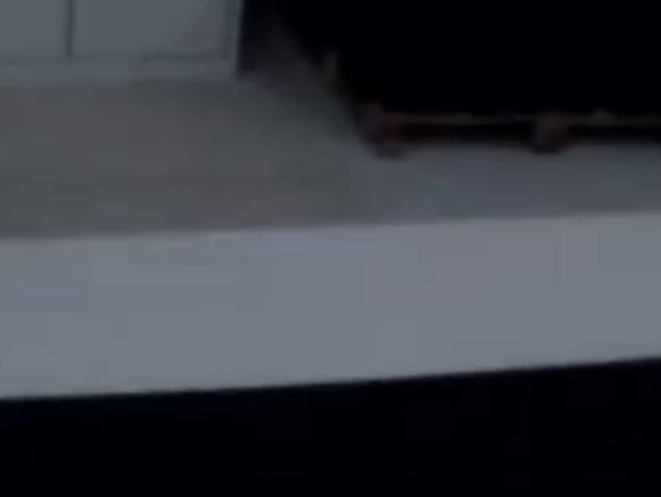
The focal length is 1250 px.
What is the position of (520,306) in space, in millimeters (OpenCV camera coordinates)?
(160, 48, 1045)

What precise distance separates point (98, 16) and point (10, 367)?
2.76 meters

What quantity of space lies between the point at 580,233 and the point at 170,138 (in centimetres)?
222.1

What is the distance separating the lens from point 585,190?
3.25m

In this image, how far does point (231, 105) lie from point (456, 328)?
262.9 cm

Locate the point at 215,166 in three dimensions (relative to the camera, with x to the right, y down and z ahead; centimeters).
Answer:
(-29.3, -21.0, 316.0)

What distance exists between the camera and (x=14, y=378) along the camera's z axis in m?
0.87

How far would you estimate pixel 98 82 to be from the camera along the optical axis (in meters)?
3.60

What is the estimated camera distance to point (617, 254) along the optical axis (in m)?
1.16

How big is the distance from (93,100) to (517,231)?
2497 mm

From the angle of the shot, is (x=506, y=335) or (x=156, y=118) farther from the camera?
(x=156, y=118)

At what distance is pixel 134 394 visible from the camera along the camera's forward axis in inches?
34.02

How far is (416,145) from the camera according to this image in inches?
134.56

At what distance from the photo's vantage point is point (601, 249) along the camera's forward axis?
116.2 centimetres

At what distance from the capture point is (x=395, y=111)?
3.44 metres

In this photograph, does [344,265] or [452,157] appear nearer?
[344,265]

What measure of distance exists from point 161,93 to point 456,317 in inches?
104.94

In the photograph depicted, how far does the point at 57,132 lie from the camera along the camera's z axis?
128.54 inches

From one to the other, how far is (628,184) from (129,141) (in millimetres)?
1348

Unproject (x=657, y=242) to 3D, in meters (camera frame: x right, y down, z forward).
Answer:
(0.320, -0.006, 1.189)
